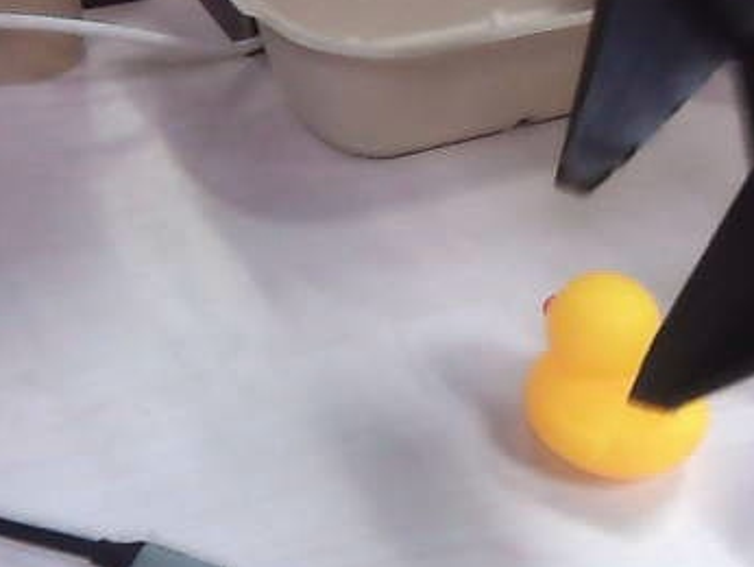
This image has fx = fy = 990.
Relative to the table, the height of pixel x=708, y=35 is 92 mm.
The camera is 192 mm above the table.
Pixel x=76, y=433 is 0 mm above the table.
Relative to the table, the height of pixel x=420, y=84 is 33 mm.
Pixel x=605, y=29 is 93 mm above the table.
